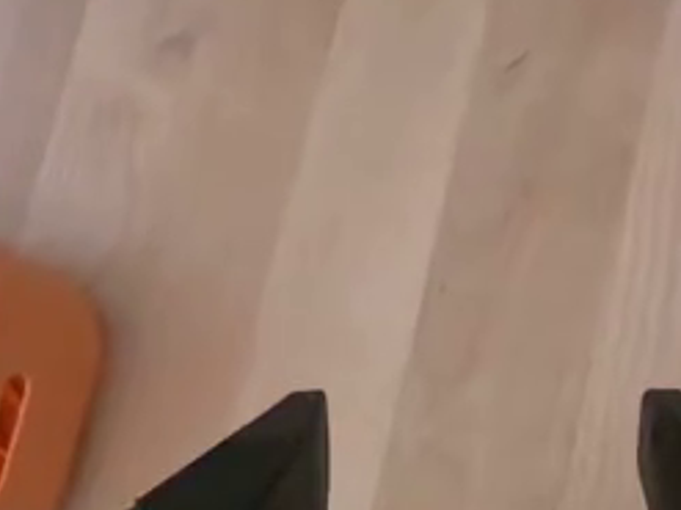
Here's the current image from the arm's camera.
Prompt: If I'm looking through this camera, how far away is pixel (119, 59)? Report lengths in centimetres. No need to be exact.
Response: 30 centimetres

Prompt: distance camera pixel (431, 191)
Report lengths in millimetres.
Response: 246 millimetres

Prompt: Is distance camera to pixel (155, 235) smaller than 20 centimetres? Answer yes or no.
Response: no

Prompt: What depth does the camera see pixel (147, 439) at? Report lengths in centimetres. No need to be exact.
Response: 26 centimetres

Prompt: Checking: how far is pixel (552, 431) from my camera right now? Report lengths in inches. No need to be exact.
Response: 9 inches

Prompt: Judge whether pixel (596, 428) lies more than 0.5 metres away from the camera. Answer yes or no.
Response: no

